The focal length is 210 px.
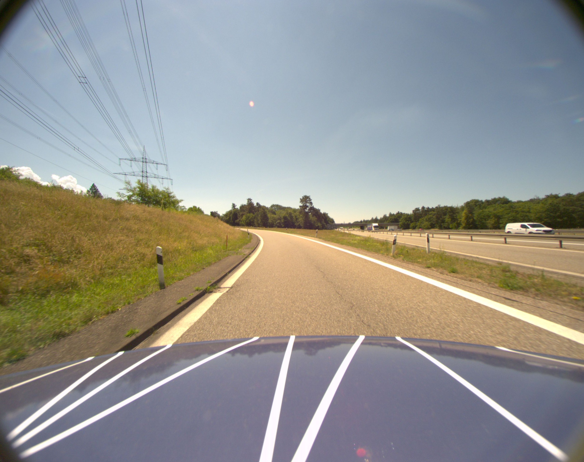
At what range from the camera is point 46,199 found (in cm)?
827

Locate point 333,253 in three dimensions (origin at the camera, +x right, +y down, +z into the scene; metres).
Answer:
(2.37, 1.18, 12.11)

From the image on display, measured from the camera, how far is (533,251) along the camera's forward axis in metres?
11.4

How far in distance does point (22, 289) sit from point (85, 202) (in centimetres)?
831

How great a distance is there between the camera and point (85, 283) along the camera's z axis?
490cm

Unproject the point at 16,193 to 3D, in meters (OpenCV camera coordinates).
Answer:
(-10.22, -1.45, 7.56)

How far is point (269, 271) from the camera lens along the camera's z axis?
8150 mm

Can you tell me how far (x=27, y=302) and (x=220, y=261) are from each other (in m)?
6.41

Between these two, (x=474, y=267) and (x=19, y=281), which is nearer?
(x=19, y=281)

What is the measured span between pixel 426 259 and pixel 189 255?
416 inches

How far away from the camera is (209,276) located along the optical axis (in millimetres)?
7088

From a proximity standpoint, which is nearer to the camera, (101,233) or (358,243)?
(101,233)

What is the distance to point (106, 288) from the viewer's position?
17.4ft

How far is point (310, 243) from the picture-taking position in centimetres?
1931

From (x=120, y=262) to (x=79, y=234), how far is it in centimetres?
233

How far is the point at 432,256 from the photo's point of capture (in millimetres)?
9910

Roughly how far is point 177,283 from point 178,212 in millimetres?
19531

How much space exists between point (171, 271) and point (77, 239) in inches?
123

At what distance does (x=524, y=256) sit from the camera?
9.91 metres

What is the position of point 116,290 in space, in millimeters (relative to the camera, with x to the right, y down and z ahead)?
(-4821, 1566, 5610)

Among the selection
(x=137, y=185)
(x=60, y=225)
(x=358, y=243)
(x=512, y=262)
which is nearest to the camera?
(x=60, y=225)

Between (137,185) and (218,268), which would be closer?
(218,268)

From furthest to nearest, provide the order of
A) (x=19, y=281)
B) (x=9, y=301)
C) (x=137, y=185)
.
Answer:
(x=137, y=185), (x=19, y=281), (x=9, y=301)
